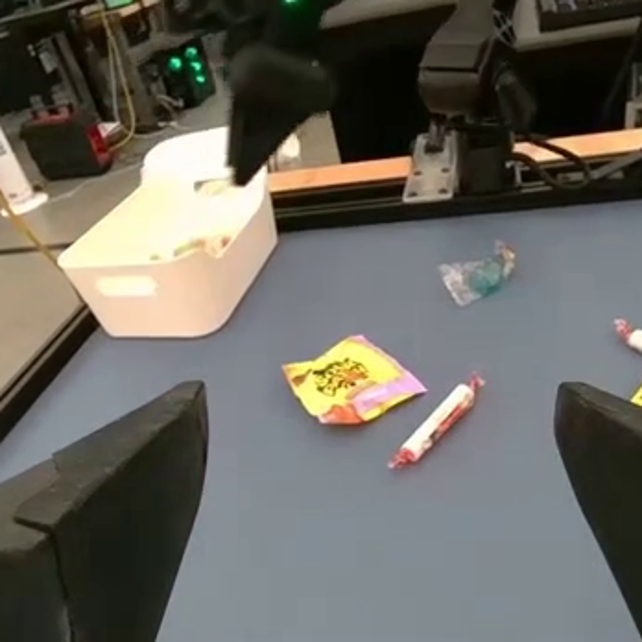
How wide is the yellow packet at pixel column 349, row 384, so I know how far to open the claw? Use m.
Somewhere near 0.073 metres.

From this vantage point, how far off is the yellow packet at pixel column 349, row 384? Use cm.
It's about 40.6 centimetres away.

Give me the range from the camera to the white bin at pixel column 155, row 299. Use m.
Depth: 0.495 metres.

